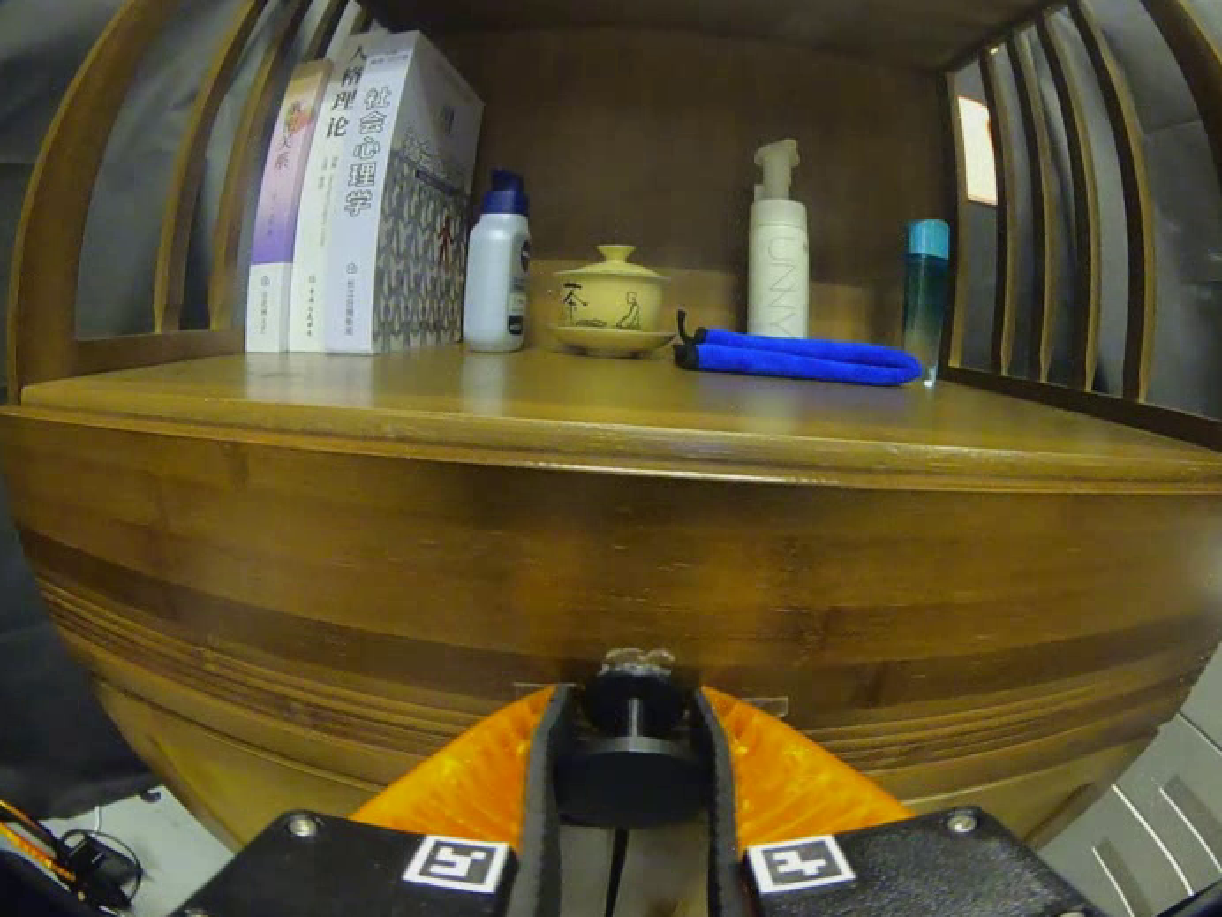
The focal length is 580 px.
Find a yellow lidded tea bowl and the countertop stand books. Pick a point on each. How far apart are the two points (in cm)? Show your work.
Yellow lidded tea bowl: at (610, 303), depth ≈ 34.2 cm
Countertop stand books: at (359, 202), depth ≈ 27.8 cm
Difference across the image ≈ 15.6 cm
Depth difference = 34.2 − 27.8 = 6.4 cm
Distance = √(difference across the image² + depth difference²) = √(15.6² + 6.4²) = 16.9 cm
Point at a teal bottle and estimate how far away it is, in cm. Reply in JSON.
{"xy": [926, 290], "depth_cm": 36.5}
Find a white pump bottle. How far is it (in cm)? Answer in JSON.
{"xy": [777, 248], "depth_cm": 36.7}
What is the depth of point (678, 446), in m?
0.127
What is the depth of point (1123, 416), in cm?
22.6
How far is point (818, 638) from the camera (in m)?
0.134
